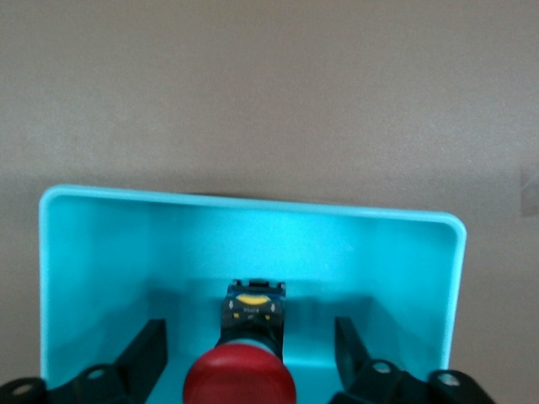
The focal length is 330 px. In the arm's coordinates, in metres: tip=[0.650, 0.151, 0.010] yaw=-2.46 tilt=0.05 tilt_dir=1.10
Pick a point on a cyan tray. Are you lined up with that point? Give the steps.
Cyan tray: at (93, 252)
Spot straight below the gripper: (255, 311)
Offset right in the picture ~ -0.061 m
Offset up in the picture ~ 0.047 m
Picture right, in the arm's axes = (cos(yaw), sin(yaw)) = (cos(-2.46), sin(-2.46)) = (-0.777, -0.630)
Picture up, in the arm's axes = (-sin(yaw), cos(yaw)) = (0.630, -0.777)
Move = offset right * picture right + offset up * picture up = -0.061 * (-0.777, -0.630) + 0.047 * (0.630, -0.777) = (0.077, 0.002) m
Target = tip + move = (0.650, 0.151) + (0.077, 0.002) = (0.727, 0.153) m
Length of the move = sqrt(0.077**2 + 0.002**2) = 0.077 m
Lined up (within 0.02 m)? 0.077 >= 0.02, so no
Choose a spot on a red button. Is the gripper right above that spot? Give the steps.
Red button: at (239, 380)
Spot straight below the gripper: (255, 311)
Offset right in the picture ~ 0.004 m
Offset up in the picture ~ 0.012 m (measured parallel to the ground, though from here the point appears below the landing spot)
Picture right, in the arm's axes = (cos(yaw), sin(yaw)) = (cos(-2.46), sin(-2.46)) = (-0.777, -0.630)
Picture up, in the arm's axes = (-sin(yaw), cos(yaw)) = (0.630, -0.777)
Move = offset right * picture right + offset up * picture up = 0.004 * (-0.777, -0.630) + 0.012 * (0.630, -0.777) = (0.004, -0.012) m
Target = tip + move = (0.650, 0.151) + (0.004, -0.012) = (0.654, 0.139) m
Length of the move = sqrt(0.004**2 + (-0.012)**2) = 0.013 m
Lined up (within 0.02 m)? 0.013 < 0.02, so yes
